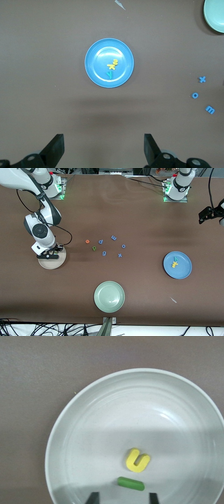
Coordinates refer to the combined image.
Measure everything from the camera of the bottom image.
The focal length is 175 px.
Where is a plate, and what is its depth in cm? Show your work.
Pixel: (180, 412)
Edges: (49, 493), (222, 417)
Size in pixels = sqrt((222 - 49)**2 + (493 - 417)**2) = 189 px
Actual size ~ 19.4 cm
Depth = focal length * actual size / size in pixels = 175 * 19.4 / 189 = 18.0 cm
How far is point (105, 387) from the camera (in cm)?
16.8
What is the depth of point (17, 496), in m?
0.190
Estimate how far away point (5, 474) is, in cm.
18.4
